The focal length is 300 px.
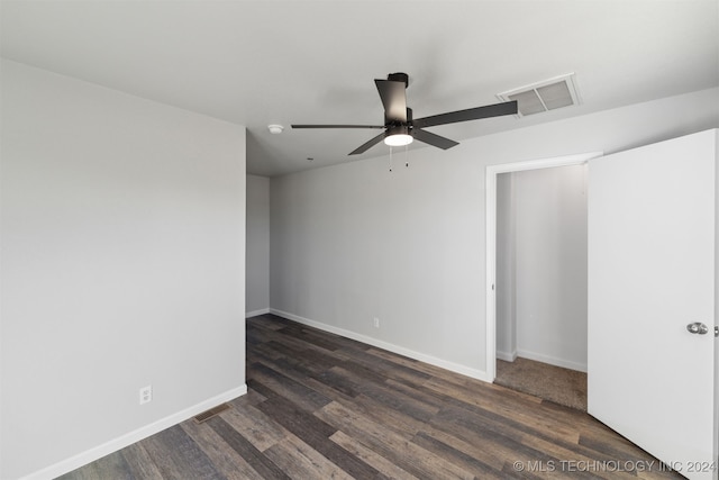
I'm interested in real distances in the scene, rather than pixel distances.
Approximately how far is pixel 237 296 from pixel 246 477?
56.5 inches

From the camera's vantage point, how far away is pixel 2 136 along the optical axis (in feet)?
5.79

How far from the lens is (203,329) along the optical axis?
2666 mm

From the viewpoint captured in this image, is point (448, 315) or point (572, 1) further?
point (448, 315)

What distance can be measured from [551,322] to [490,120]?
8.27ft

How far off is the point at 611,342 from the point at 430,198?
2.09m

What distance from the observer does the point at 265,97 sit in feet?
7.48

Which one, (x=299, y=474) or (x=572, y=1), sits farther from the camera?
(x=299, y=474)

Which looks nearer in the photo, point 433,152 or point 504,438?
point 504,438

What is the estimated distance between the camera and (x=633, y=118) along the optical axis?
2414 millimetres

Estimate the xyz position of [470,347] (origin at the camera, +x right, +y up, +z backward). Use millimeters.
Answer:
(1198, -1168, -3301)

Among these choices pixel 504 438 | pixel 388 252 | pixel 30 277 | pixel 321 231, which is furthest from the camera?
pixel 321 231

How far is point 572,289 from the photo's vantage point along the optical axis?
353 cm

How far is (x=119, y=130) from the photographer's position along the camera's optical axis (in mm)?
2191

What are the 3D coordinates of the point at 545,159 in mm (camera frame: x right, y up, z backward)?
(1716, 746, -2812)

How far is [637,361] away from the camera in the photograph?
221cm

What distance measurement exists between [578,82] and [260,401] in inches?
141

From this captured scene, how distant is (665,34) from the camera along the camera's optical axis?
155 cm

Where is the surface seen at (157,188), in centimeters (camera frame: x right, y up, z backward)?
(-157, 40, -238)

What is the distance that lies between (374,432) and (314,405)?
65 cm

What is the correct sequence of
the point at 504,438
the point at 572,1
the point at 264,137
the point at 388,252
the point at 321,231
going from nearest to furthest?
the point at 572,1, the point at 504,438, the point at 264,137, the point at 388,252, the point at 321,231

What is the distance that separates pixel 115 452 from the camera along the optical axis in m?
2.16

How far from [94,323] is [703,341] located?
3946mm
